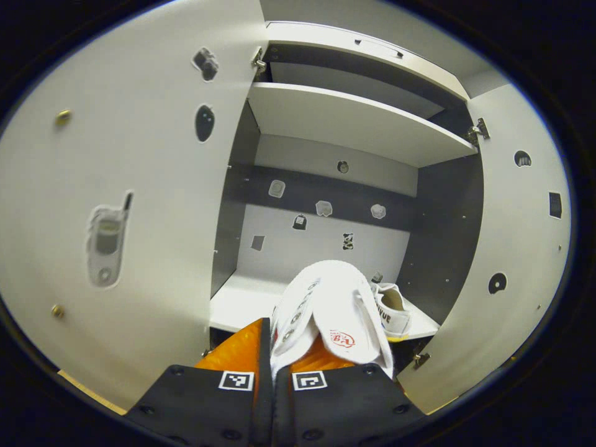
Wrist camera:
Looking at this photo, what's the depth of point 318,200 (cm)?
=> 54.9 centimeters.
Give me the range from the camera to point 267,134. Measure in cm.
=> 52.1 centimeters.
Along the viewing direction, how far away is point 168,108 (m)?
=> 0.098 meters.
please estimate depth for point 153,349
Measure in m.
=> 0.108 meters.
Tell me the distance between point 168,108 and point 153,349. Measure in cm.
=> 23.2 centimeters.
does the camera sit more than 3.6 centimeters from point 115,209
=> Yes.
